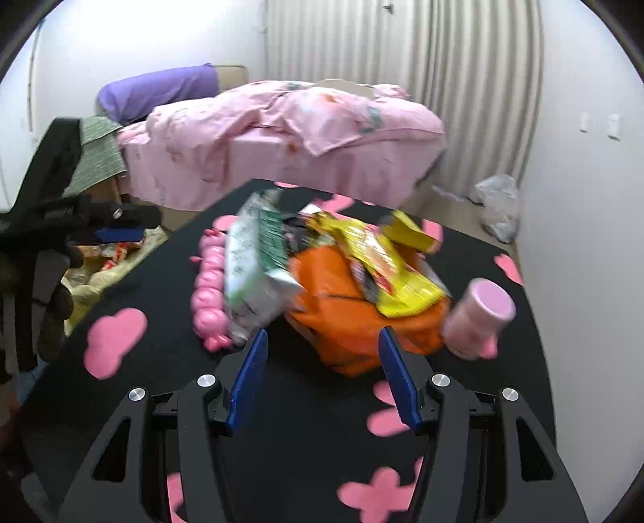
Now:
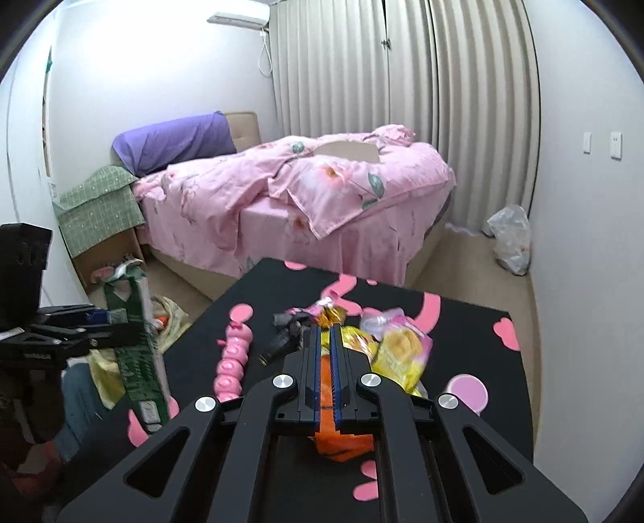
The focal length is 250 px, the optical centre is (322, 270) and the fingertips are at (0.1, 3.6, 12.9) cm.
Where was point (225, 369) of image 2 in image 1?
[206, 280]
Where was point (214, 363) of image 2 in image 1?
[193, 275]
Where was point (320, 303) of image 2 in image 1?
[315, 212]
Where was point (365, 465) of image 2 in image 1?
[379, 386]
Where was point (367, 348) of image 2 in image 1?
[376, 244]
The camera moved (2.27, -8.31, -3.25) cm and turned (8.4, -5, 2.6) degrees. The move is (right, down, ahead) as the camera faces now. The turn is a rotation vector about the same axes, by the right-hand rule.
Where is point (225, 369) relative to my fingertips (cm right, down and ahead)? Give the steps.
Same point in image 1: (206, 280)
Lens distortion: too large to triangulate
Depth by eye ≈ 27.2 cm
Right of the camera ≈ -11.9 cm
Down from the camera ≈ 12.1 cm
Offset = (right, down, depth) - fingertips = (-11.9, 12.1, 27.2) - (0.1, 3.6, 12.9) = (-12.0, 8.5, 14.3) cm
If I closed now, would that point be between the fingertips? no
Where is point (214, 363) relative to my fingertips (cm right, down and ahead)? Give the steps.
Same point in image 1: (193, 275)
Lens distortion: too large to triangulate
Depth by eye ≈ 30.4 cm
Right of the camera ≈ -14.9 cm
Down from the camera ≈ 12.8 cm
Offset = (right, down, depth) - fingertips = (-14.9, 12.8, 30.4) - (0.1, 3.6, 12.9) = (-15.0, 9.2, 17.5) cm
If I closed now, would that point be between the fingertips? no
